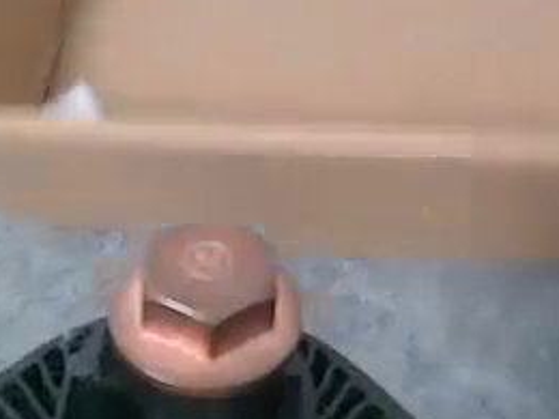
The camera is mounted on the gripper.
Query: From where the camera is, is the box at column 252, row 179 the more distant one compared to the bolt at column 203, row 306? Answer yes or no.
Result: Yes.
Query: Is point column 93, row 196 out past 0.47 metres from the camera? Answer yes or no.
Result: No.
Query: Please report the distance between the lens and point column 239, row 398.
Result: Approximately 0.114 metres.
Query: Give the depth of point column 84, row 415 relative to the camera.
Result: Approximately 0.116 metres.
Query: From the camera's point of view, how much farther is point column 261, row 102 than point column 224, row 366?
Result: Approximately 0.207 metres.
